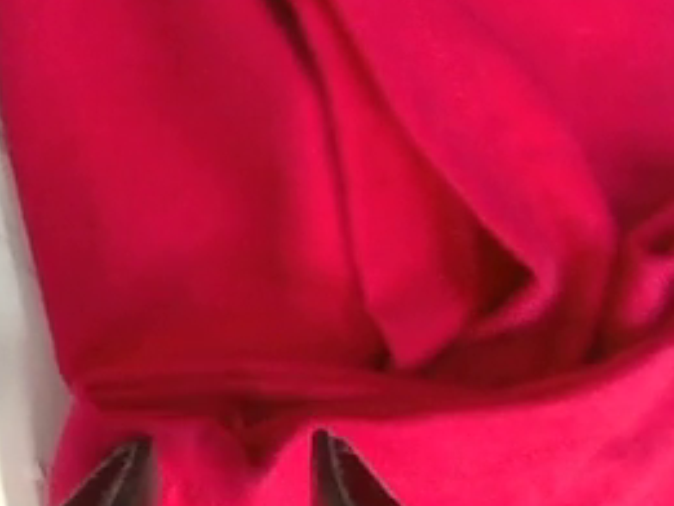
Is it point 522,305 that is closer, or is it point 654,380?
point 522,305

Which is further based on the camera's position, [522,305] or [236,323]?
[522,305]

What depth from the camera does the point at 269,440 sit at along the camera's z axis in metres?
0.17

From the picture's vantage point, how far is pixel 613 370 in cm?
20.4

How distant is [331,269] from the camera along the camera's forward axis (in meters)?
0.17

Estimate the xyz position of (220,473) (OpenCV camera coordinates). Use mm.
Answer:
(-19, 36, 161)

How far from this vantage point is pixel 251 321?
16.5 cm

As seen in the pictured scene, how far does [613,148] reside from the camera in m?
0.20

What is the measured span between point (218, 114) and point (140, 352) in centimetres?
3.8

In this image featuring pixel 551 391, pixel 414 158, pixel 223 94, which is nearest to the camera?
pixel 223 94

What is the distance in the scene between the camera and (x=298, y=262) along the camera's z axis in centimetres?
16.6

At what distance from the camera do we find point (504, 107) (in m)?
0.18

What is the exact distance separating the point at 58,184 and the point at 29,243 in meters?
0.01

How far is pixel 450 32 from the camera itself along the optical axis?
168mm

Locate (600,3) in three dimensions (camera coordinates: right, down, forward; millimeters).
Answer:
(46, -44, 188)

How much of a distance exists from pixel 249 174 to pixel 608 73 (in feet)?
0.25

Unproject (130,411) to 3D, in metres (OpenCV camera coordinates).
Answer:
(-0.032, 0.025, 0.155)

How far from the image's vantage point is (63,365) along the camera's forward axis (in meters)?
0.15

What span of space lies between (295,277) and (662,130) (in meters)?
0.09

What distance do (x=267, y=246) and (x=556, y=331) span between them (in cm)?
6.7

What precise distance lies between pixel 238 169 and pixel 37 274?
0.113 ft

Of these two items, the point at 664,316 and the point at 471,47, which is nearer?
the point at 471,47

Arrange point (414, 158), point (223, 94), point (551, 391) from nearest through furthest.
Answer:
point (223, 94), point (414, 158), point (551, 391)
